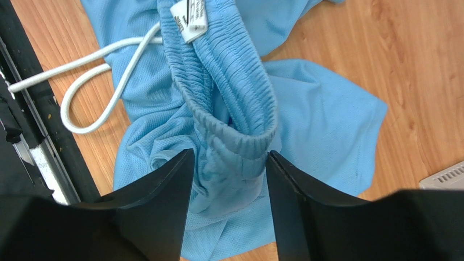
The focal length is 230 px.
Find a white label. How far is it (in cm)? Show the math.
Position in the image: (190, 16)
Opposite edges: (177, 25), (206, 12)
Size in the image = sqrt((206 - 177)**2 + (25 - 12)**2) = 32 px
Real size ~ 2.7 cm
Distance = focal length * real size / size in the image = 230 * 2.7 / 32 = 19.4 cm
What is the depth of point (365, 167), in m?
0.279
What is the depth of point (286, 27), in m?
0.231
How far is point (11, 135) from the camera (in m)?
0.215
